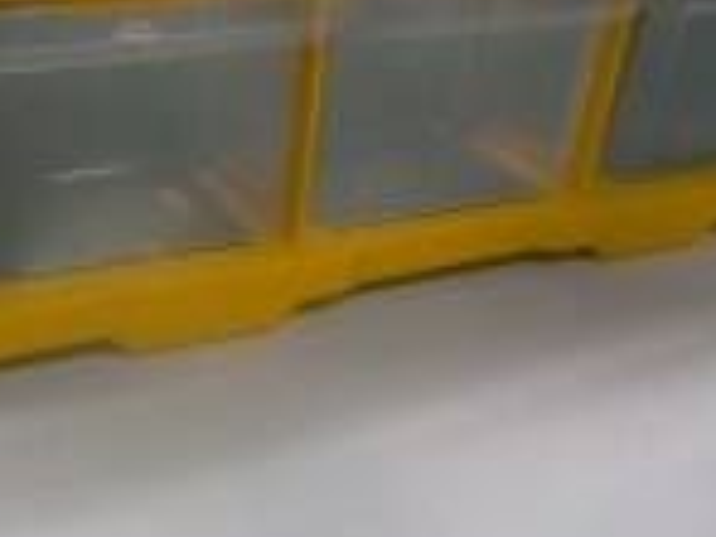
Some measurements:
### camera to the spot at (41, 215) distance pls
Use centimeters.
29.1

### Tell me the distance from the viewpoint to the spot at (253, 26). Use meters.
0.287

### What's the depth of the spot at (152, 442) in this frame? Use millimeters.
281

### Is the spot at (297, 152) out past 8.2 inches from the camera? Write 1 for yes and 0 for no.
1

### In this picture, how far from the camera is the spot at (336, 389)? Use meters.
0.317

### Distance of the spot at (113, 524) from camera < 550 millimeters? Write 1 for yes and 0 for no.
1

